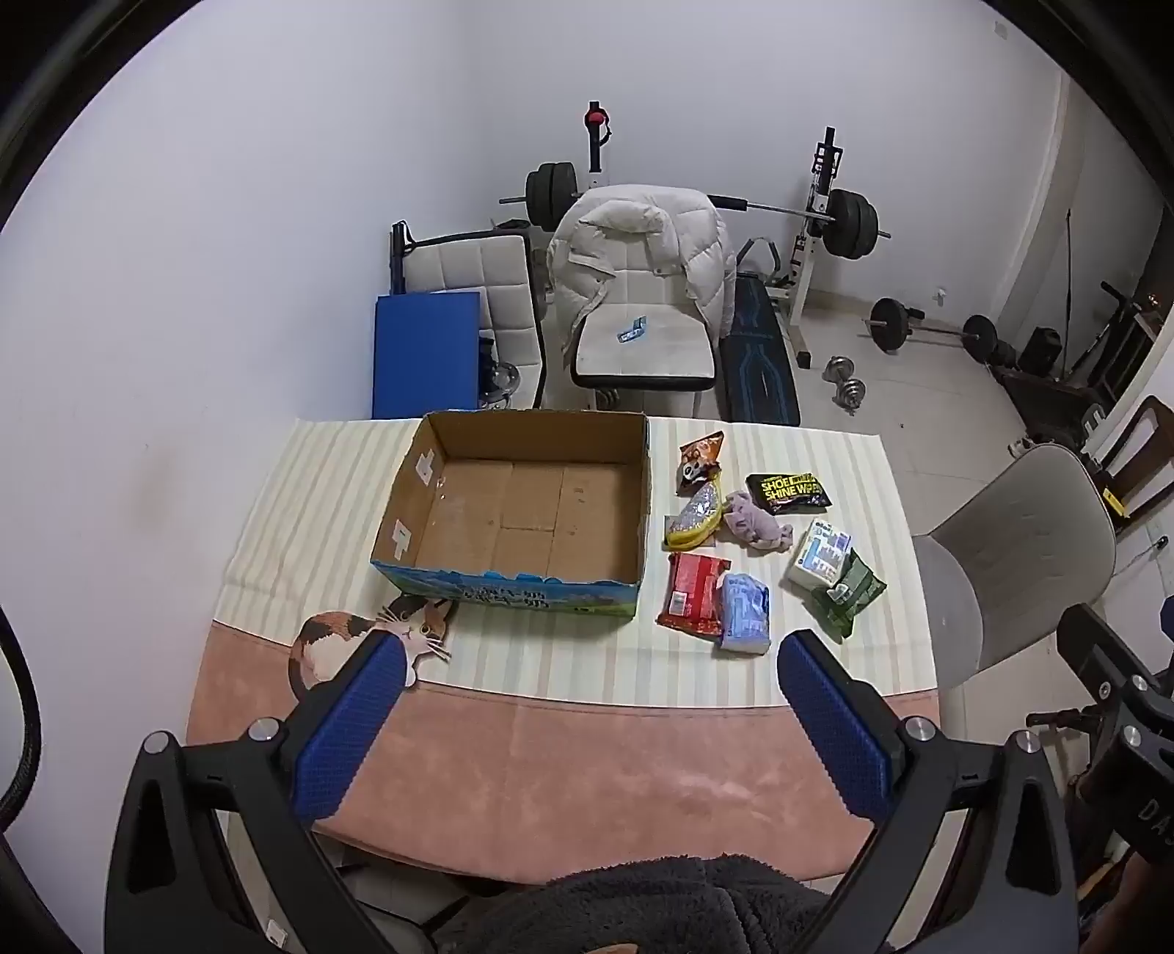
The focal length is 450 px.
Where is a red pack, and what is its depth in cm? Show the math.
Pixel: (691, 592)
Endpoints: (687, 633), (703, 555)
Size in the image = √((703 − 687)² + (633 − 555)²) = 80 px
Physical size ≈ 10.5 cm
Depth = focal length × physical size / size in the image = 450 × 10.5 / 80 = 59.1 cm
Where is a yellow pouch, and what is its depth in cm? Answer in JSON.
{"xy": [693, 516], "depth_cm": 60.0}
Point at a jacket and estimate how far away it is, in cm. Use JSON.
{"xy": [698, 255], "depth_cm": 123.7}
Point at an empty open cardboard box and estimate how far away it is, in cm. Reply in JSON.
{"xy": [513, 513], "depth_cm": 64.9}
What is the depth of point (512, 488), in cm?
67.5
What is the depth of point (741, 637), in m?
0.503
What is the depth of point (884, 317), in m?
1.855
